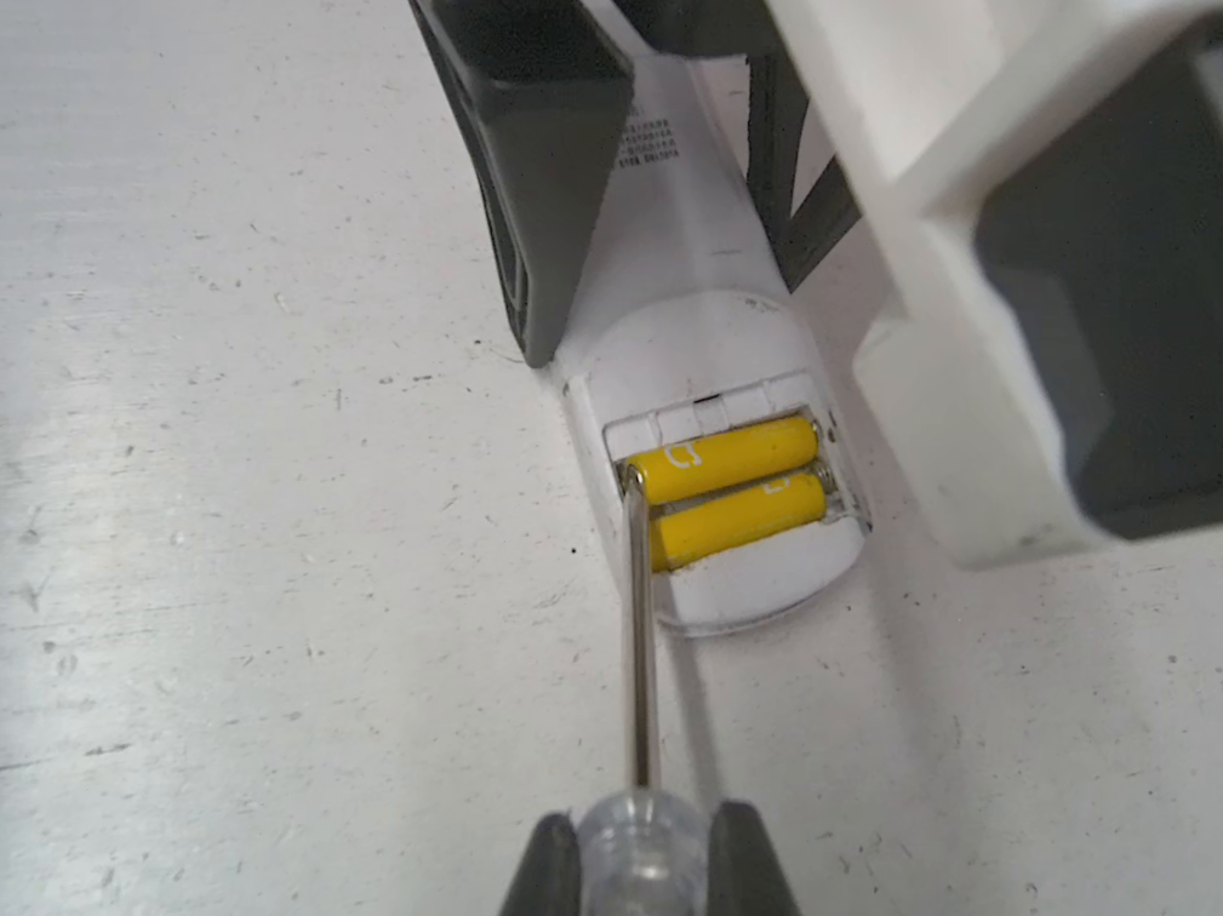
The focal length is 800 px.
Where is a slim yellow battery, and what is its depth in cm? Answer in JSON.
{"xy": [776, 504], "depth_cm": 14.8}
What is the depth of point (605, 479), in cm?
14.9
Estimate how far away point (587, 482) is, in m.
0.16
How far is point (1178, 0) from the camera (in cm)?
5.3
